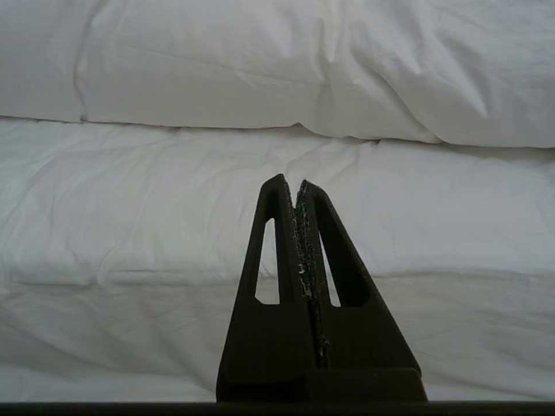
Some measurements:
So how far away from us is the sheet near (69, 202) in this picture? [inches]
Close to 16 in.
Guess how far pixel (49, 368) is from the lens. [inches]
Roughly 18 in.
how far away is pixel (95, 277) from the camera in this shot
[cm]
Roughly 36 cm.
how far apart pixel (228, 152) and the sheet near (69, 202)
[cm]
Best guess: 19 cm.
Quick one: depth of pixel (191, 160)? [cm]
Depth: 44 cm.
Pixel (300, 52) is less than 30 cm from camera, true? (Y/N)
N.
